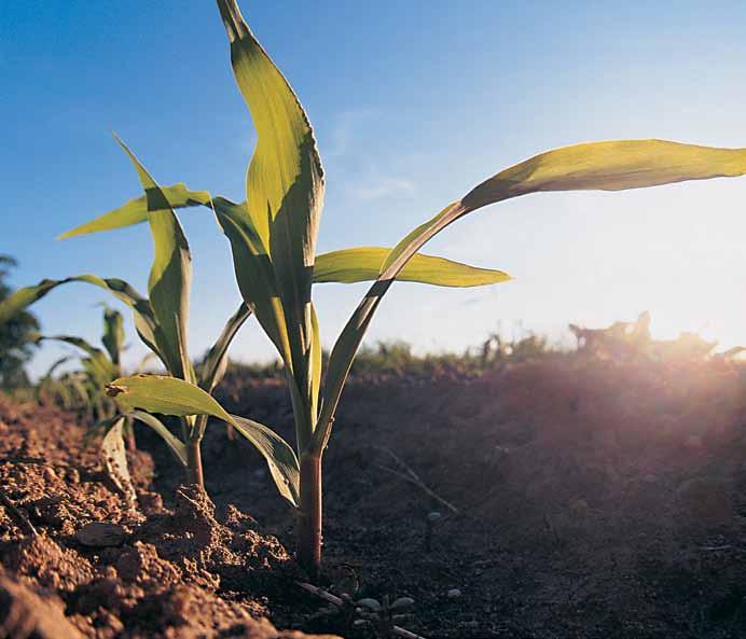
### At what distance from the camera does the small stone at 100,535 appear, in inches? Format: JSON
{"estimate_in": 14.9}

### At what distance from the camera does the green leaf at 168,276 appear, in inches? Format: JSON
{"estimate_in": 18.9}

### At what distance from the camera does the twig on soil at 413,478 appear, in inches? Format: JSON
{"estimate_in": 23.0}

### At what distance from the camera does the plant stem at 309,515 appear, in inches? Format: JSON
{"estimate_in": 15.7}

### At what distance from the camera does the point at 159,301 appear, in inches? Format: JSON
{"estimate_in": 18.9}

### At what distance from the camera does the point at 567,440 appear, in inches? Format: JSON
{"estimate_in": 22.3}

